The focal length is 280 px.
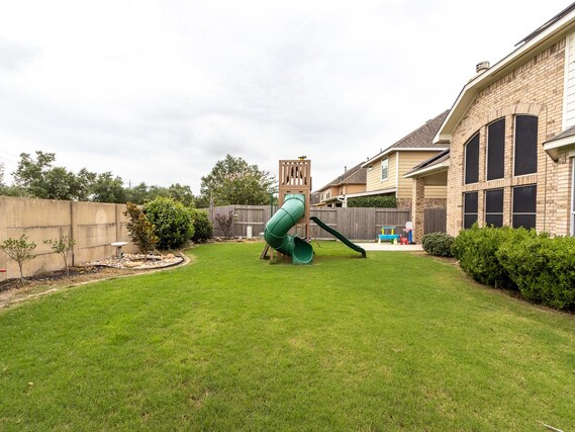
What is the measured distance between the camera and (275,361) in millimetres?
2954

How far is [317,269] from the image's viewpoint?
792 centimetres

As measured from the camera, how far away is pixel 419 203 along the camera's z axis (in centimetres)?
1440

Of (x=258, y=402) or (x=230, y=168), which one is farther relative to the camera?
(x=230, y=168)

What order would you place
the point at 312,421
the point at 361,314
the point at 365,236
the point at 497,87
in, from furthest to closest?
the point at 365,236 → the point at 497,87 → the point at 361,314 → the point at 312,421

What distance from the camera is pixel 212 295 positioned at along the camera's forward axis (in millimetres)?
5173

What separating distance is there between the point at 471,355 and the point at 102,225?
9.82 meters

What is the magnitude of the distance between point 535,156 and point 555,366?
21.7ft

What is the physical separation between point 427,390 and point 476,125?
986cm

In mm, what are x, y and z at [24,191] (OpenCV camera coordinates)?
(-26466, -2454, 27365)

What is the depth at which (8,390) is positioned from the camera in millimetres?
2395

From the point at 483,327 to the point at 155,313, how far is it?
4874mm

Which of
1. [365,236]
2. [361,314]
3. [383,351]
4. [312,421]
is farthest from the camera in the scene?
[365,236]

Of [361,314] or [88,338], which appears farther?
[361,314]

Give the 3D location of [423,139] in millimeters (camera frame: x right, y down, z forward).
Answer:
(9118, -5147, 18640)

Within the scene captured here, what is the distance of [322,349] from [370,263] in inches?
237

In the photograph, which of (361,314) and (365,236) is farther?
(365,236)

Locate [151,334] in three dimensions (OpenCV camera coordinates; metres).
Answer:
(-1.76, 1.53, 3.54)

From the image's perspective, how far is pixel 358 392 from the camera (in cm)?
249

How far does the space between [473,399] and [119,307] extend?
4788 millimetres

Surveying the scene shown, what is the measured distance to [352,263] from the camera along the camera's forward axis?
8818mm

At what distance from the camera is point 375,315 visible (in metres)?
4.34

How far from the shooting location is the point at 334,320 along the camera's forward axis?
162 inches
